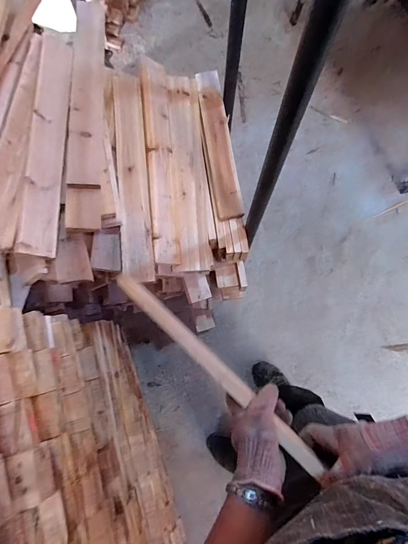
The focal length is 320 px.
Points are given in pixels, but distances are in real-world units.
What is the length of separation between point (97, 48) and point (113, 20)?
2.857 ft

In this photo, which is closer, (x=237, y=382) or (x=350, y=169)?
(x=237, y=382)

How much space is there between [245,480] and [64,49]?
87.1 centimetres

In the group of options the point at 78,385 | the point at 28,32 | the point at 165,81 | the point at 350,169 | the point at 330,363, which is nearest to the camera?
the point at 78,385

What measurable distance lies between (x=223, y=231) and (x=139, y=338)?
2.263 feet

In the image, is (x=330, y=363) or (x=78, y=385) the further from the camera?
(x=330, y=363)

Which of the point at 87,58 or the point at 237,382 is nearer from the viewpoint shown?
the point at 237,382

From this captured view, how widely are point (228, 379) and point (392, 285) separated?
3.859ft

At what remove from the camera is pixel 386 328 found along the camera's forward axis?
4.303ft

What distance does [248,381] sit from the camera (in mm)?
1243

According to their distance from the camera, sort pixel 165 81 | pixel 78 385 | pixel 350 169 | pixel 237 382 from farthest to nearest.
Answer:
pixel 350 169
pixel 165 81
pixel 78 385
pixel 237 382

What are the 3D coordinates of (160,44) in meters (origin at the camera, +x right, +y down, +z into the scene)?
(-0.230, -1.204, 1.675)

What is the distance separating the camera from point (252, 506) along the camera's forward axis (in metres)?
0.373

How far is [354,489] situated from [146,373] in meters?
1.063

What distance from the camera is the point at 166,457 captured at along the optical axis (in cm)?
118.0

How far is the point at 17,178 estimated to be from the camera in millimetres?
570

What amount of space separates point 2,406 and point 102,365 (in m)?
0.349

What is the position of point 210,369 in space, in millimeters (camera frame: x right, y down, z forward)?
(10, 149, 485)

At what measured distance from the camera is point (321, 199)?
1.497 meters

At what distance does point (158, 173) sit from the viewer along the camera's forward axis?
2.350 ft

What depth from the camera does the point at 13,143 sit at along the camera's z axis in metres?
0.585

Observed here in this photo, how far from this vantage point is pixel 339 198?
150.2 centimetres

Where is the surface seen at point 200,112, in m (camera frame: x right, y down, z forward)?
(-0.010, -0.428, 0.847)
